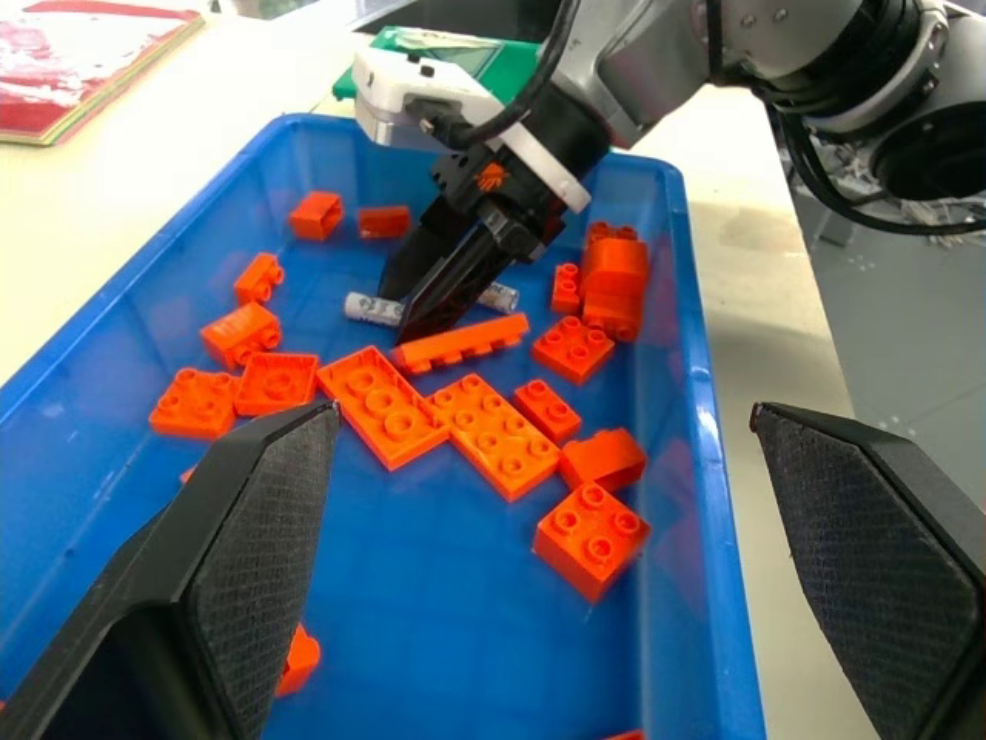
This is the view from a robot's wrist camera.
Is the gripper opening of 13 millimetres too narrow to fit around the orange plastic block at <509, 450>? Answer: Yes.
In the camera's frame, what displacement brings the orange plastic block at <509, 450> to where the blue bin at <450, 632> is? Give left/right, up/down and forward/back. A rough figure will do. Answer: 21 millimetres left, 57 millimetres down, 40 millimetres back.
